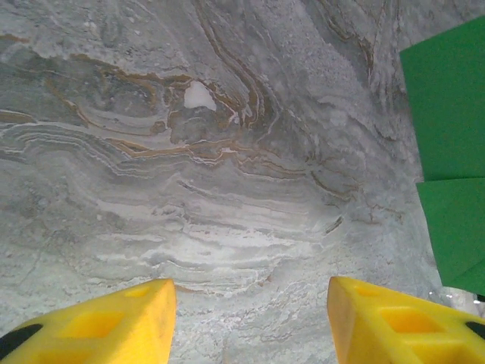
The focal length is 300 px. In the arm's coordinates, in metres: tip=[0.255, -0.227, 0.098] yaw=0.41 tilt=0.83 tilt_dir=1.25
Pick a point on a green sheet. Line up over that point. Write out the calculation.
Green sheet: pixel (443, 67)
Going straight down, the gripper lands at: (159, 263)
Error right in the picture ~ 0.163 m
Error up in the picture ~ 0.127 m
Picture right, in the arm's axes = (cos(yaw), sin(yaw)) = (cos(0.41), sin(0.41)) = (0.917, 0.399)
Picture up, in the arm's axes = (-sin(yaw), cos(yaw)) = (-0.399, 0.917)
Move = error right * picture right + error up * picture up = 0.163 * (0.917, 0.399) + 0.127 * (-0.399, 0.917) = (0.099, 0.181) m
New position = tip + move = (0.255, -0.227) + (0.099, 0.181) = (0.354, -0.046) m
Length of the move = sqrt(0.099**2 + 0.181**2) = 0.206 m
Already lined up (within 0.02 m)? 0.206 >= 0.02, so no
